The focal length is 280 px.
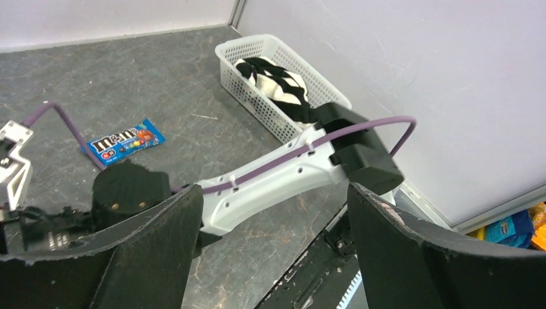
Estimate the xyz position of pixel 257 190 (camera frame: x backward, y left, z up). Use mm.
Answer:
(-313, 22, -40)

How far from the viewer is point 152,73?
27.35 inches

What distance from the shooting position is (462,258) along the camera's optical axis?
0.06 m

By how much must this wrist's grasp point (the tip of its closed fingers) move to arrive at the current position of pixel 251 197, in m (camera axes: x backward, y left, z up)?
(-0.164, 0.027, -0.028)

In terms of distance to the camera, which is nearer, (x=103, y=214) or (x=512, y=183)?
(x=103, y=214)

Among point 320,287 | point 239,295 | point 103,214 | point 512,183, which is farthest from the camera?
point 512,183

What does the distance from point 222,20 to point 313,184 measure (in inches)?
34.51

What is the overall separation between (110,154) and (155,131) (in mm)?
102

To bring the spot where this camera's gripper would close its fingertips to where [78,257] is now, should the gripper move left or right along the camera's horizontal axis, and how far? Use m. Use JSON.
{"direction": "left", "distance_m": 0.040}

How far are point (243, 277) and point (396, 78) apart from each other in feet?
2.10

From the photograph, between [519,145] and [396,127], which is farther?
[396,127]

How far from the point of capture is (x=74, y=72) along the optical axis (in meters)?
0.60

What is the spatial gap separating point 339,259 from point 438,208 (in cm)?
43.9

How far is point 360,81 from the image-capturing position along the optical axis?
834mm

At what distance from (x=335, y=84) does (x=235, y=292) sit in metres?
0.67

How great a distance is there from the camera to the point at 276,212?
0.61 metres

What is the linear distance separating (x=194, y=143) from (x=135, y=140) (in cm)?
12.2

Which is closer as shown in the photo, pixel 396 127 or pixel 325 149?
pixel 325 149

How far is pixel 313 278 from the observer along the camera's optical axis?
0.55 meters

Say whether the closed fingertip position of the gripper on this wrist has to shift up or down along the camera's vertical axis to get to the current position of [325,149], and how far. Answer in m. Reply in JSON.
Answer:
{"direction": "up", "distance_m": 0.025}

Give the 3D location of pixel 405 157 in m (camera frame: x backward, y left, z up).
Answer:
(-0.845, -0.389, -0.006)

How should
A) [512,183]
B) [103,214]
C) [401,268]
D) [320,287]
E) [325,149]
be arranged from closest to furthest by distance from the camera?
[401,268] → [103,214] → [325,149] → [320,287] → [512,183]

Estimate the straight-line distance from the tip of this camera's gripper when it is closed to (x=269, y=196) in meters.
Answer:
0.17

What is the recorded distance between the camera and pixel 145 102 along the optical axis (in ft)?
2.07

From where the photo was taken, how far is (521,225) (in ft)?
2.27

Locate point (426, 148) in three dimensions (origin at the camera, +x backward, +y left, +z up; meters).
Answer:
(-0.794, -0.427, 0.020)

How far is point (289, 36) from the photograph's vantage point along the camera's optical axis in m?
0.92
